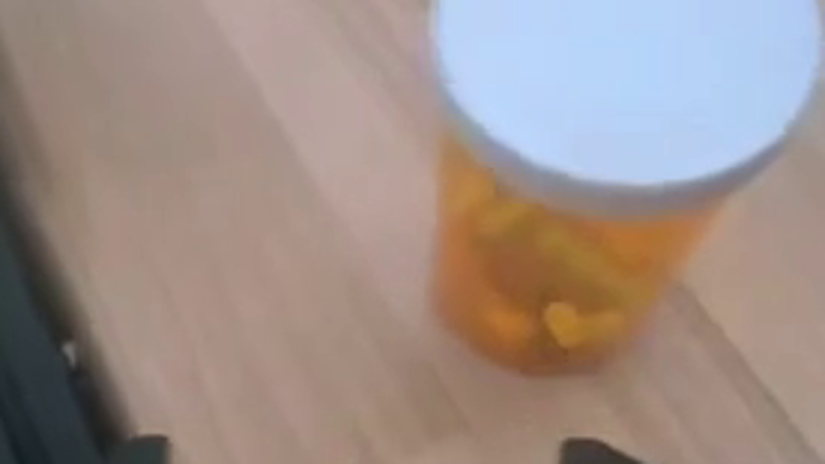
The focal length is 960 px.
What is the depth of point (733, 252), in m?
0.165
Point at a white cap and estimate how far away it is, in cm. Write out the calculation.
Location: (629, 37)
Edges: (434, 49), (823, 49)
Size in pixels = 823 - 434 = 389 px
Actual size ≈ 4.2 cm
Depth = focal length × actual size / size in pixels = 960 × 4.2 / 389 = 10.4 cm
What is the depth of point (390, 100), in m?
0.185
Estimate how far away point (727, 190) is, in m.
0.101
